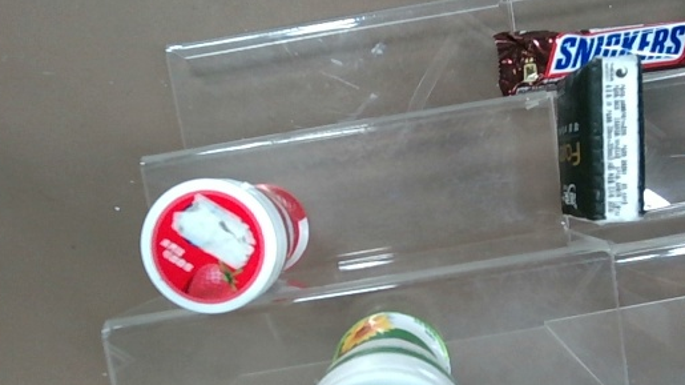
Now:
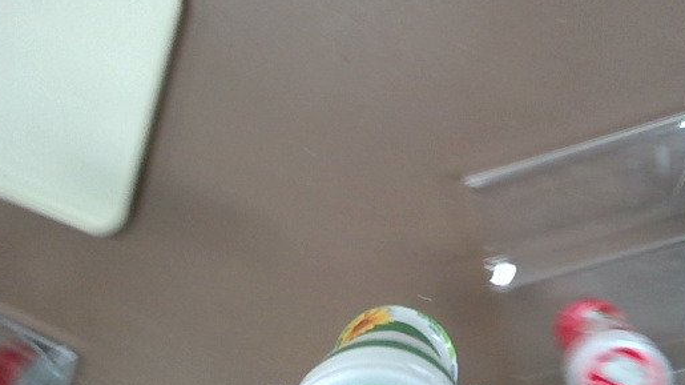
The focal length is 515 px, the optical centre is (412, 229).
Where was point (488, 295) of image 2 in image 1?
hidden
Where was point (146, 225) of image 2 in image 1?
out of view
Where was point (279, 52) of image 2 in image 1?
out of view
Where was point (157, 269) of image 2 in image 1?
out of view
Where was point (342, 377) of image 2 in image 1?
moved
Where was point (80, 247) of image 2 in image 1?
out of view
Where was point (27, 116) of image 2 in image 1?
out of view
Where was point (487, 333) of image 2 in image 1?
hidden
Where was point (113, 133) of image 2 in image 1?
out of view
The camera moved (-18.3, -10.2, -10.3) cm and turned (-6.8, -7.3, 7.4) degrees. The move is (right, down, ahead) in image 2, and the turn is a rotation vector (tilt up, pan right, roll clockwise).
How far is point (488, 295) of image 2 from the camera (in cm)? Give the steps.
Same point in image 1: hidden, so can't triangulate
Depth ≈ 48.9 cm
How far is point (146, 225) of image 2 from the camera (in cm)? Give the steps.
Same point in image 1: out of view, so can't triangulate
Depth ≈ 51.1 cm
